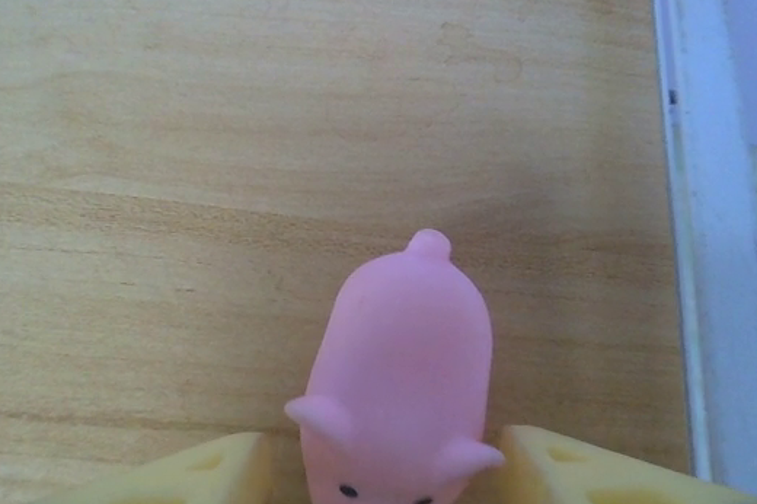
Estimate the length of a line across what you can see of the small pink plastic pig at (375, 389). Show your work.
Real size ≈ 2.7 cm
Opposite edges: (302, 396), (487, 379)
Size in the image = √((487 - 302)² + (396 - 379)²) = 186 px
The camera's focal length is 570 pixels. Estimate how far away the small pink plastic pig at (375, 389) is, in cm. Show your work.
Distance = focal length × real size / size in the image = 570 × 2.7 / 186 = 8.3 cm
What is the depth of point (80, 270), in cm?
11.7
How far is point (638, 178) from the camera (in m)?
0.129
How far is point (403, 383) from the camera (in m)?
0.078
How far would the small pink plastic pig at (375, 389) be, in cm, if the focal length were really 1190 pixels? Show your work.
Distance = focal length × real size / size in the image = 1190 × 2.7 / 186 = 17.3 cm
